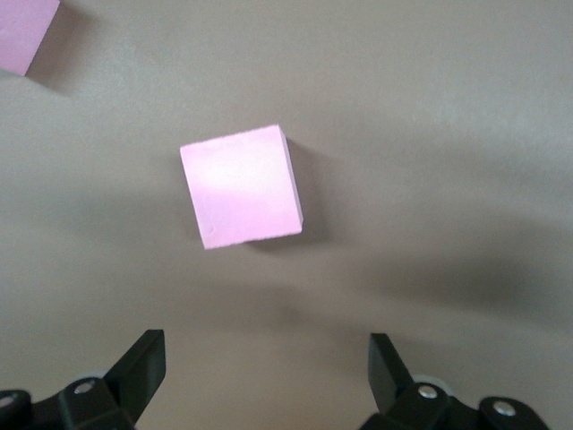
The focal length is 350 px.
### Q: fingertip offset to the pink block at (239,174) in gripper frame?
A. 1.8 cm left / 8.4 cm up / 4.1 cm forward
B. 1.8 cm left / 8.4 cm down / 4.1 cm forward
A

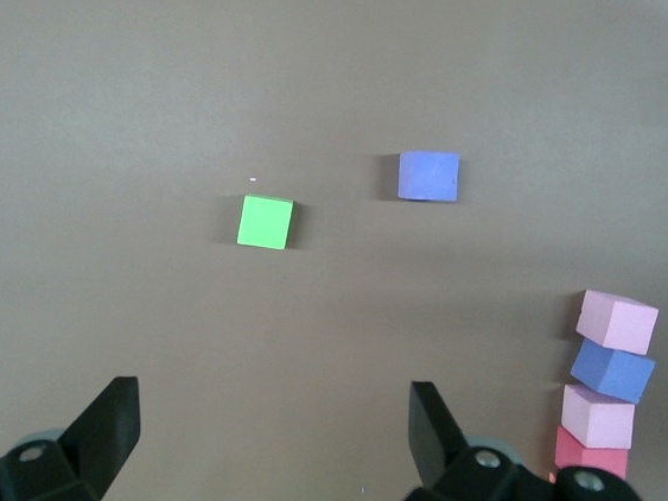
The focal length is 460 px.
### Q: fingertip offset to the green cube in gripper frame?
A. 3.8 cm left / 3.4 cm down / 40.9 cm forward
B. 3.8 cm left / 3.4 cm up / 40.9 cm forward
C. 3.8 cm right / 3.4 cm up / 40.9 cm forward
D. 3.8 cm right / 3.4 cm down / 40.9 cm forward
B

